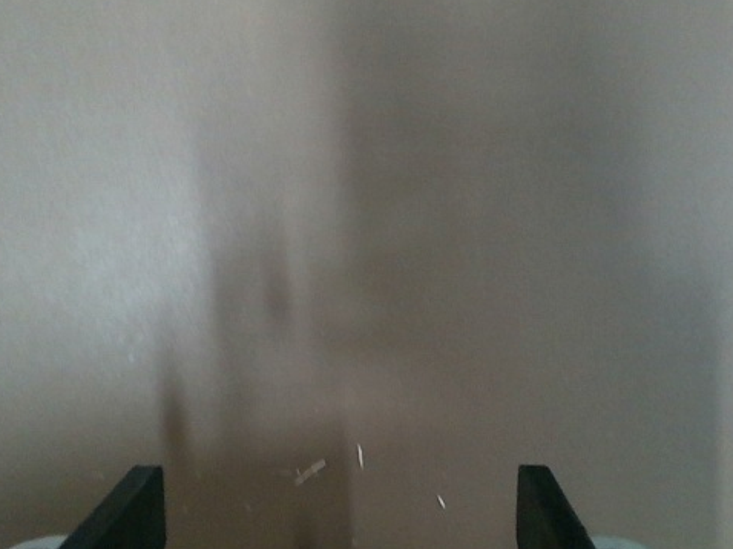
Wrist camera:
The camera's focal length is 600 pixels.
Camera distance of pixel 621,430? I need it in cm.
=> 29.4 centimeters
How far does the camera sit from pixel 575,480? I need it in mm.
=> 295 millimeters
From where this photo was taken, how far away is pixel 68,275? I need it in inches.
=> 9.7 inches
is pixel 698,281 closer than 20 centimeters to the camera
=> no
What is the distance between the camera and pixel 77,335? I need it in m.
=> 0.252 meters
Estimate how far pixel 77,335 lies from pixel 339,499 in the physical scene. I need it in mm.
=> 138 millimeters
